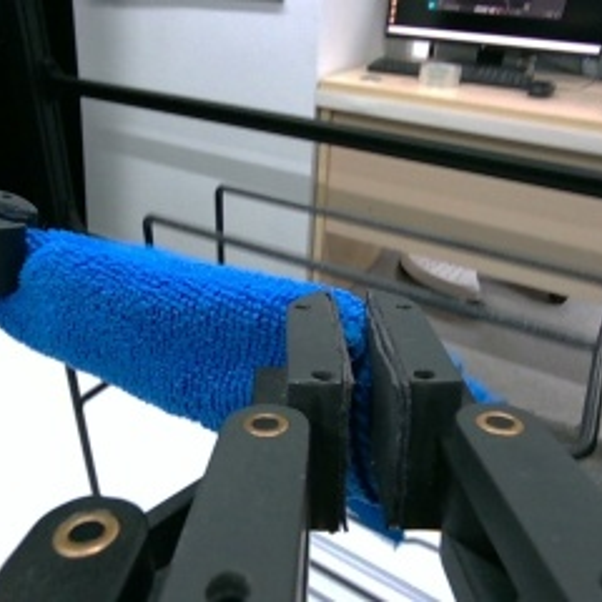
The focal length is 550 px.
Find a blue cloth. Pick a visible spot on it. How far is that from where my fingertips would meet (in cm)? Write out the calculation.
Where the fingertips would meet: at (343, 332), depth ≈ 11.2 cm
Blue cloth: at (161, 319), depth ≈ 13.4 cm
Ahead = object depth - fingertip depth = 13.4 - 11.2 = 2.2 cm
Right of the fingertips ≈ -4.3 cm
Down from the fingertips ≈ -0.2 cm
Total distance = sqrt(ahead^2 + right^2 + down^2) = sqrt(2.2^2 + (-4.3)^2 + (-0.2)^2) = 4.8 cm
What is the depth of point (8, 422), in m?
0.492
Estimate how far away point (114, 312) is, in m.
0.149
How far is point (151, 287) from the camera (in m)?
0.141
